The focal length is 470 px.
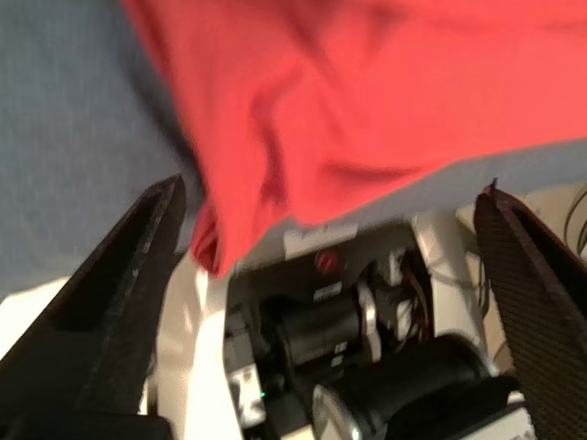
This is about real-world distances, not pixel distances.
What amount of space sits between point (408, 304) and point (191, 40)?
0.675 m

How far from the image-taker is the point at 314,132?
7.23 inches

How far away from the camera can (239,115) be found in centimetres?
16.9

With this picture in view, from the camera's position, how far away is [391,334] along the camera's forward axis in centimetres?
75.2

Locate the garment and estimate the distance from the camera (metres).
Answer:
[408,68], 0.193 metres

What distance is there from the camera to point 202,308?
22.62 inches

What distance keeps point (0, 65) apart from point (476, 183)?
23.1 centimetres

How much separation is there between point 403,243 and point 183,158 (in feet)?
1.835

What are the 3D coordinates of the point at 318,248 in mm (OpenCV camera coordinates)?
(32, 37, 624)

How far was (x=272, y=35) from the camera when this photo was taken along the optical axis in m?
0.164

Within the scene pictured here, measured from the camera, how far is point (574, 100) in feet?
0.809

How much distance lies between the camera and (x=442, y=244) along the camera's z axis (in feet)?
2.253

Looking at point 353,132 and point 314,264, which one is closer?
point 353,132

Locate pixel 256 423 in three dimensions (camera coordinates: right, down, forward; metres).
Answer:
(-0.055, 0.299, 0.696)

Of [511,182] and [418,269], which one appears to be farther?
[418,269]

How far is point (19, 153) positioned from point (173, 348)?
18.75 inches

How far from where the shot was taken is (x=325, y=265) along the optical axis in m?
0.640

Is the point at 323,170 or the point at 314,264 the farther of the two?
the point at 314,264
